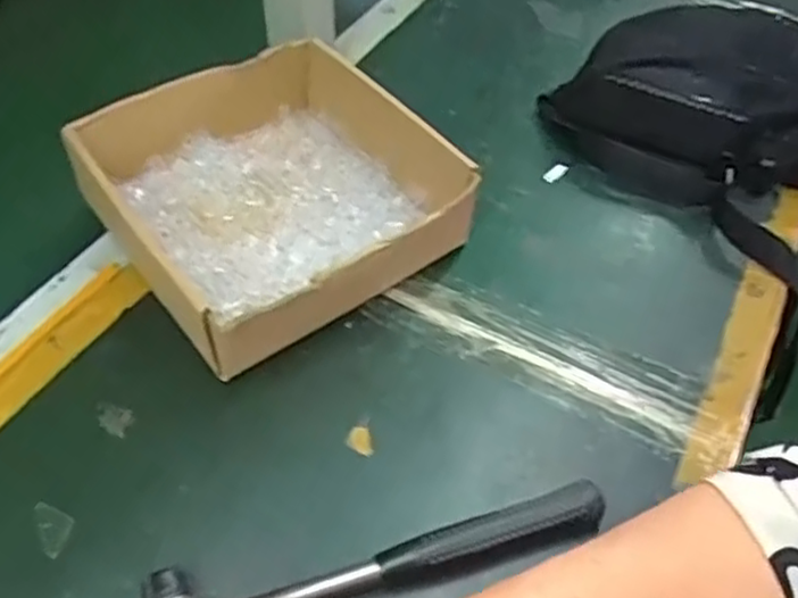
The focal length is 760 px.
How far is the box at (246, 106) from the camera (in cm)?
51.7
